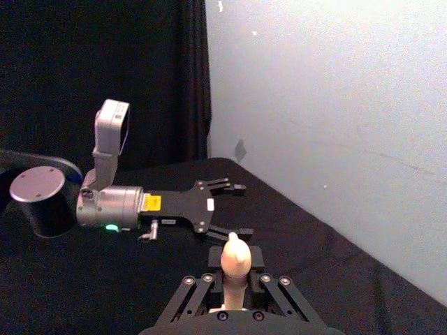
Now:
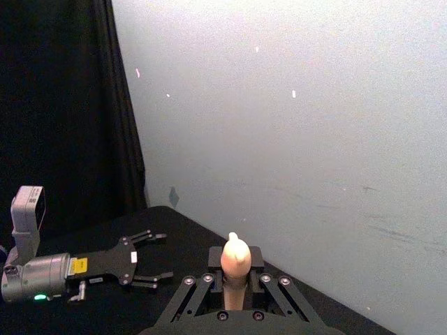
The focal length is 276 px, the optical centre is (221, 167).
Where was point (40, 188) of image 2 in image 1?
[126, 105]
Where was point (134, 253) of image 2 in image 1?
[210, 200]
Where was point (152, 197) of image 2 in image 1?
[215, 147]
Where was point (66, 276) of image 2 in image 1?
[139, 211]
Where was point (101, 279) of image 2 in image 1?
[174, 221]
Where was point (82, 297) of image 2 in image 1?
[154, 237]
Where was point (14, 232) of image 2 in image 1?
[95, 152]
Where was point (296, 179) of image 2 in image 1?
[417, 146]
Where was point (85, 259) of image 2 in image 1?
[159, 197]
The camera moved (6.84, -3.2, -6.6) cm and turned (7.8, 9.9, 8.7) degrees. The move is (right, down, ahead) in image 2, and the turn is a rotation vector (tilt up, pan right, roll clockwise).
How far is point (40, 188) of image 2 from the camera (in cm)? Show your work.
In image 1: (126, 105)
Lens distortion: small
Corrected for the turn = (126, 105) rotated by (-7.8, -9.9, -8.7) degrees = (65, 160)
Parallax in y = 160 - 188 = -28 px
Pixels from centre = 160 - 167 = -7 px
Depth = (focal length × move down - pixels from centre × move ahead) / parallax = (276 × (-3.2) - (-7) × (-6.6)) / (-28) = (-883.2 - 46.2) / (-28) = -929.4 / (-28) = 33.2 cm
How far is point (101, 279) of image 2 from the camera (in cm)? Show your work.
In image 1: (174, 221)
Lens distortion: small
Corrected for the turn = (174, 221) rotated by (-7.8, -9.9, -8.7) degrees = (133, 276)
Parallax in x = 133 - 101 = 32 px
Pixels from centre = 133 - 221 = -88 px
Depth = (focal length × move right - pixels from centre × move ahead) / parallax = (276 × 6.84 - (-88) × (-6.6)) / 32 = (1887.84 - 580.8) / 32 = 1307.04 / 32 = 40.8 cm
